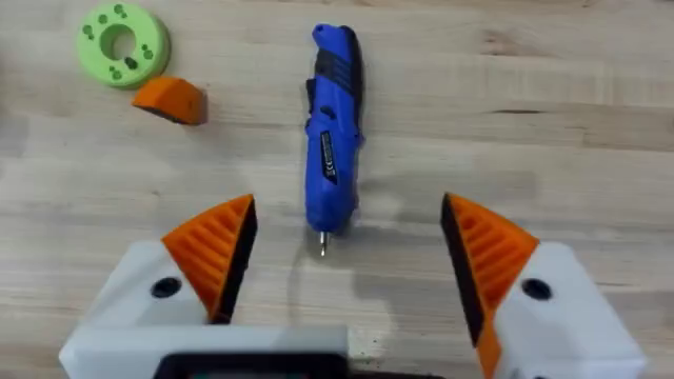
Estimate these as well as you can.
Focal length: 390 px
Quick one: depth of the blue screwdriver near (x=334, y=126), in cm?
The camera is 36.4 centimeters from the blue screwdriver near (x=334, y=126).

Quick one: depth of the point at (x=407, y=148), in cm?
The camera is 40.2 centimeters from the point at (x=407, y=148).

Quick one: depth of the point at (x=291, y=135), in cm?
The camera is 40.6 centimeters from the point at (x=291, y=135).

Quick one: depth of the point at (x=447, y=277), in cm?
The camera is 39.6 centimeters from the point at (x=447, y=277).

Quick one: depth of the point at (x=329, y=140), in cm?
The camera is 36.2 centimeters from the point at (x=329, y=140).

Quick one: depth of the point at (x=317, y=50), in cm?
The camera is 40.7 centimeters from the point at (x=317, y=50).

